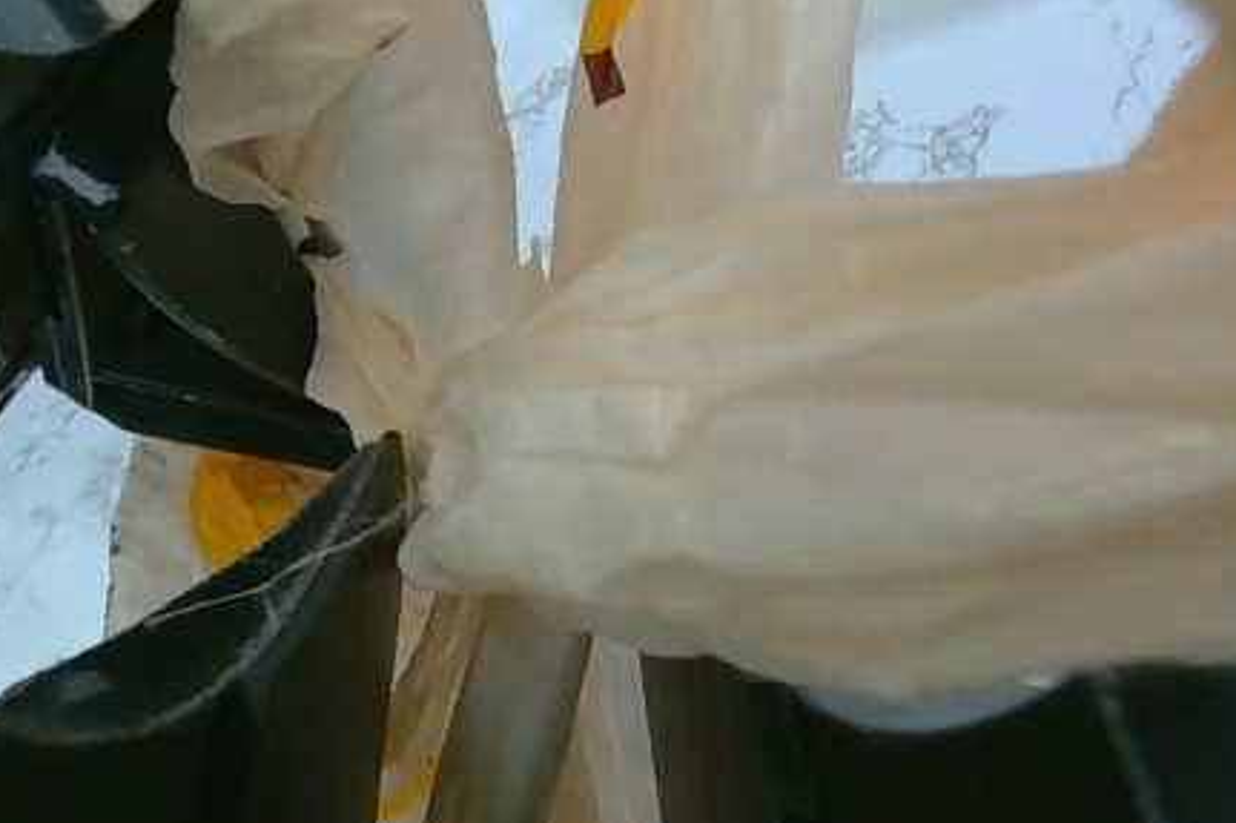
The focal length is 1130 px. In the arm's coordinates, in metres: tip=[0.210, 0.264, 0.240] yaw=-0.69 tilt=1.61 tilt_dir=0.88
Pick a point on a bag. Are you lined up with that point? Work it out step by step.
Bag: at (907, 443)
Going straight down, the gripper lands at: (513, 474)
Error right in the image ~ 0.039 m
Error up in the image ~ -0.036 m, ignoring height (the point only appears above the landing spot because of the viewpoint)
Image right, in the arm's axes = (cos(yaw), sin(yaw)) = (cos(-0.69), sin(-0.69)) = (0.771, -0.637)
Image up, in the arm's axes = (-sin(yaw), cos(yaw)) = (0.637, 0.771)
Move = error right * image right + error up * image up = 0.039 * (0.771, -0.637) + (-0.036) * (0.637, 0.771) = (0.007, -0.053) m
Target = tip + move = (0.210, 0.264) + (0.007, -0.053) = (0.217, 0.211) m
Length of the move = sqrt(0.007**2 + (-0.053)**2) = 0.053 m
Lined up (within 0.02 m)? 0.053 >= 0.02, so no
